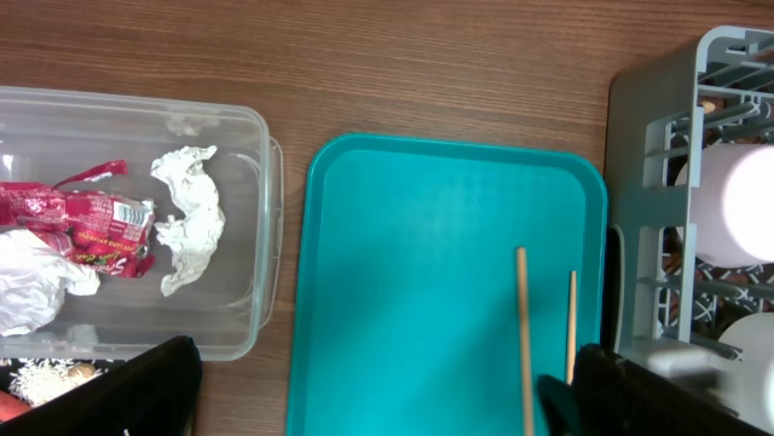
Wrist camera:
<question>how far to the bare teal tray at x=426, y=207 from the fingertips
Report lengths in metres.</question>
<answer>0.310 m</answer>
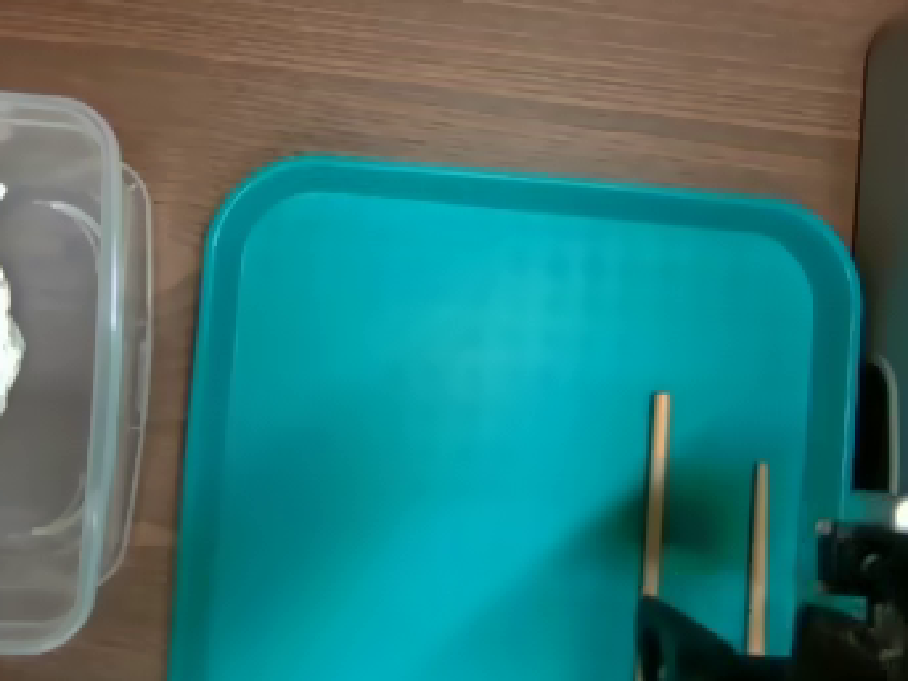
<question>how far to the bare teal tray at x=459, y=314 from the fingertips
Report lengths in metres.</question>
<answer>0.310 m</answer>
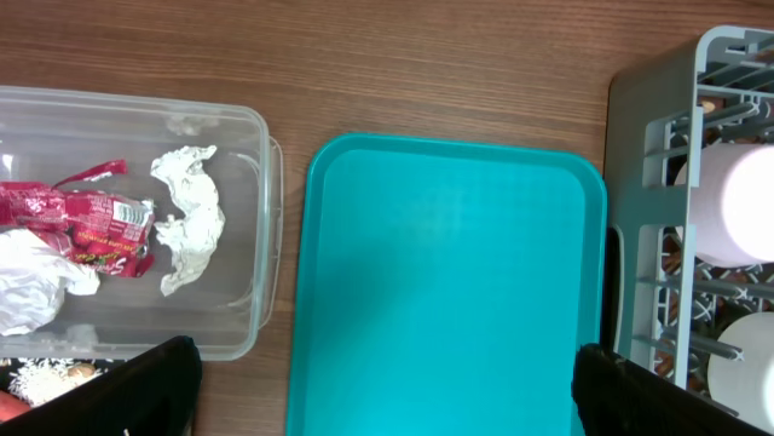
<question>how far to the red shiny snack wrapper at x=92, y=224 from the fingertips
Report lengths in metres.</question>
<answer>0.368 m</answer>
